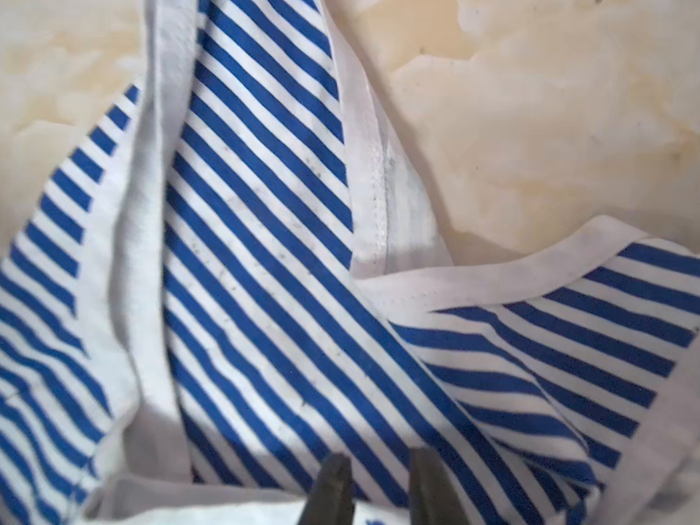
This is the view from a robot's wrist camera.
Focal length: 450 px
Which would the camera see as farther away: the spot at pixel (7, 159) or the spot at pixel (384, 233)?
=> spot at pixel (7, 159)
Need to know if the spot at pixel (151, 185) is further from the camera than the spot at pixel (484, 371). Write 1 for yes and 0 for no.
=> 1
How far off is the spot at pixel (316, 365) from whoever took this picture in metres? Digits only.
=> 0.154
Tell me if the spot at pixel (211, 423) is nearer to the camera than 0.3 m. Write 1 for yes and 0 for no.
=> 1
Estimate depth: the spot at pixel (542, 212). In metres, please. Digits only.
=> 0.145
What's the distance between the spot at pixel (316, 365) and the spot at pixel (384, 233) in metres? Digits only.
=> 0.047
